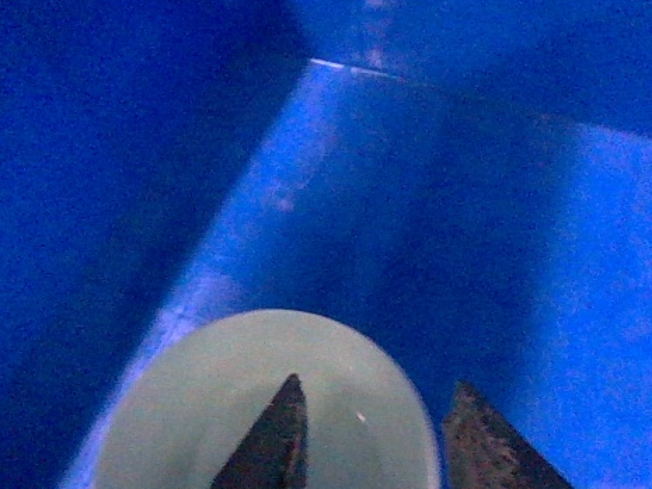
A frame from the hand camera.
Quick one: depth of the spot at (84, 402)?
(A) 11 in (B) 23 in
=> A
The spot at (45, 91) — depth?
(A) 20 in (B) 5 in (C) 10 in (D) 2 in
=> C
I need the actual distance from the spot at (45, 91) to the spot at (621, 446), not the on-screen one.
(A) 11 in (B) 37 in (C) 6 in (D) 21 in
=> A
